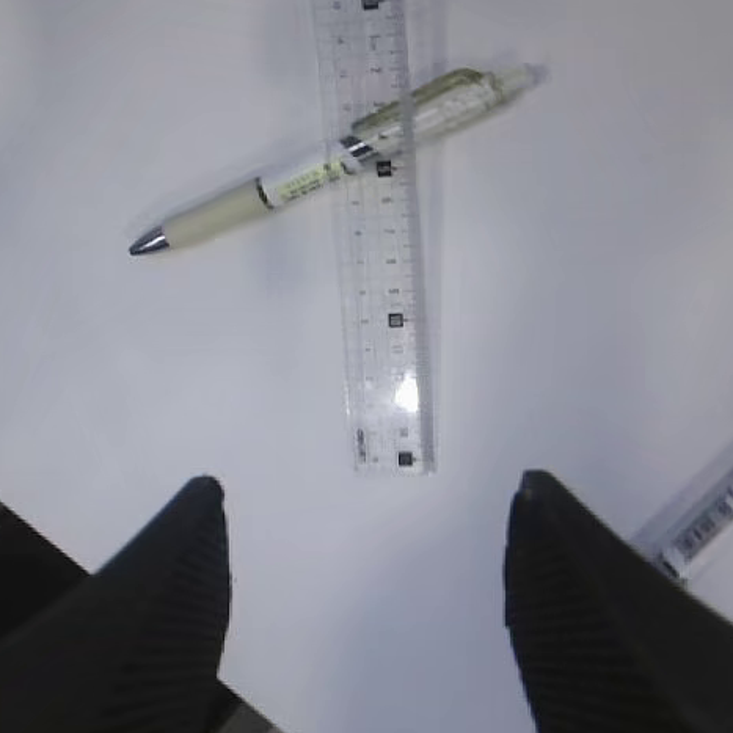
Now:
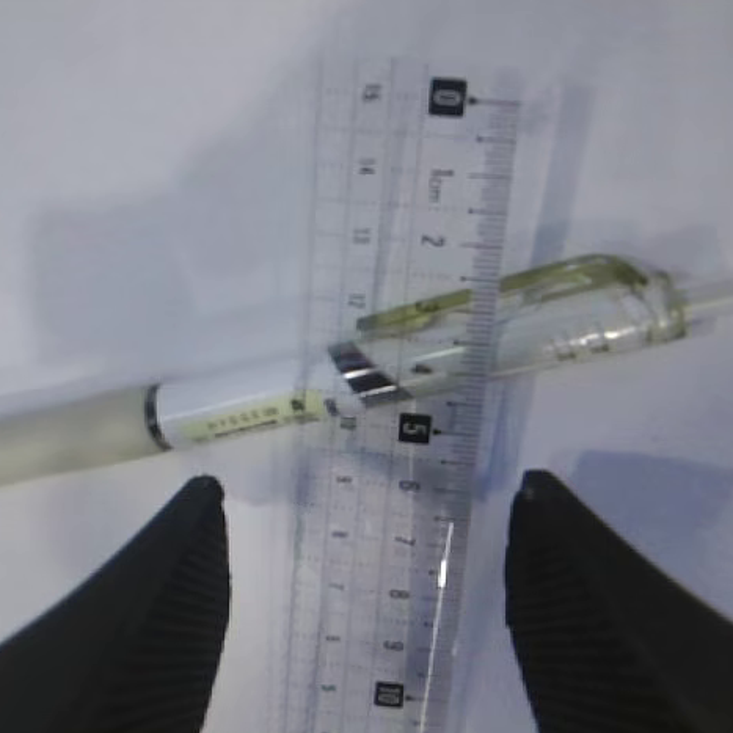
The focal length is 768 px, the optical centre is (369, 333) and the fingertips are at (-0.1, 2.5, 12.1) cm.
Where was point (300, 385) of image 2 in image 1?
[326, 157]
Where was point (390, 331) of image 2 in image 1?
[365, 125]
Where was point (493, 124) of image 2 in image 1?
[393, 9]
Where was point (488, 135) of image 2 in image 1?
[391, 15]
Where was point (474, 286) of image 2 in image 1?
[399, 91]
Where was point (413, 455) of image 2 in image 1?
[386, 185]
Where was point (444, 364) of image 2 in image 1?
[393, 134]
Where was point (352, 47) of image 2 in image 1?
out of view
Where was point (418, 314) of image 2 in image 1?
[377, 113]
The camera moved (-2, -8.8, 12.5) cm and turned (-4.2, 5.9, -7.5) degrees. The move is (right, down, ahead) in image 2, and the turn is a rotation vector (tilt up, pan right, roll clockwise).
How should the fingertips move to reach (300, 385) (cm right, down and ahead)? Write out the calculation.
Match in image 1: (326, 157)
Lens distortion: small
With the camera's turn undone = (326, 157) rotated by (4.2, -5.9, 7.5) degrees = (272, 85)
Disparity in y = 85 - 385 = -300 px
Pixels from centre = 85 - 333 = -248 px
Depth = (focal length * move down - pixels from centre * move ahead) / disparity = (768 * (-8.8) - (-248) * 12.5) / (-300) = (-6758.4 - (-3100)) / (-300) = -3658.4 / (-300) = 12.2 cm
Right of the camera = (x - centre x) * depth / focal length = (300 - 369) * 12.2 / 768 = -1.1 cm
Down from the camera = (y - centre y) * depth / focal length = (385 - 333) * 12.2 / 768 = 0.8 cm
From the fingertips = (right, down, depth) - fingertips = (-1.1, 0.8, 12.2) - (-0.1, 2.5, 12.1) = (-1.0, -1.7, 0.1) cm
Would closing now pinch that exact spot? maybe
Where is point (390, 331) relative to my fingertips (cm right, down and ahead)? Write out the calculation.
Match in image 1: (365, 125)
Lens distortion: small
With the camera's turn undone = (365, 125) rotated by (4.2, -5.9, 7.5) degrees = (317, 58)
Disparity in y = 58 - 331 = -273 px
Pixels from centre = 58 - 333 = -275 px
Depth = (focal length * move down - pixels from centre * move ahead) / disparity = (768 * (-8.8) - (-275) * 12.5) / (-273) = (-6758.4 - (-3437.5)) / (-273) = -3320.9 / (-273) = 12.2 cm
Right of the camera = (x - centre x) * depth / focal length = (390 - 369) * 12.2 / 768 = 0.3 cm
Down from the camera = (y - centre y) * depth / focal length = (331 - 333) * 12.2 / 768 = 0.0 cm
From the fingertips = (right, down, depth) - fingertips = (0.3, 0.0, 12.2) - (-0.1, 2.5, 12.1) = (0.4, -2.5, 0.1) cm
Would closing now pinch that exact spot? no
